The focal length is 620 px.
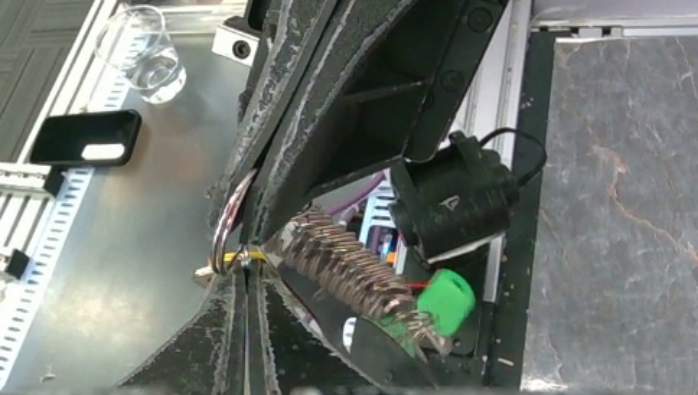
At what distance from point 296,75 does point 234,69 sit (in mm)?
643

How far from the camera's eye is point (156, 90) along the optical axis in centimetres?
73.6

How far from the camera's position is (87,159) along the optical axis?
2.332 ft

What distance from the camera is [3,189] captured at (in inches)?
28.11

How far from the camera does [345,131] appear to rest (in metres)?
0.17

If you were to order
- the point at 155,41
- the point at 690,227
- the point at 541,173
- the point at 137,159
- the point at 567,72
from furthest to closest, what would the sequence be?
the point at 155,41, the point at 137,159, the point at 567,72, the point at 541,173, the point at 690,227

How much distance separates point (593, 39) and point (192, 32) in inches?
18.48

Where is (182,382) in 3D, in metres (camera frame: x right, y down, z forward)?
(-0.021, 0.024, 0.077)

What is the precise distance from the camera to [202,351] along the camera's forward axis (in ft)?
0.29

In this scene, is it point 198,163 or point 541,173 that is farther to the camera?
point 198,163

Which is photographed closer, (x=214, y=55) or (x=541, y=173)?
(x=541, y=173)

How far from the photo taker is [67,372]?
1.957ft

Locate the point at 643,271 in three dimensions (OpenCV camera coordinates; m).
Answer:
(0.237, 0.061, 0.547)

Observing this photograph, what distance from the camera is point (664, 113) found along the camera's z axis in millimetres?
613

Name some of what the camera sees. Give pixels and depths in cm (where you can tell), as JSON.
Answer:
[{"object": "woven strap", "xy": [349, 267]}, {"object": "yellow-orange key", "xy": [254, 255], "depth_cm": 13.6}, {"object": "green key", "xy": [443, 302]}]

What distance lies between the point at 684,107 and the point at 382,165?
0.52 metres

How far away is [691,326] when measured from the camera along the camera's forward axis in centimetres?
52.1

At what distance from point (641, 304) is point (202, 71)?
52.8 cm
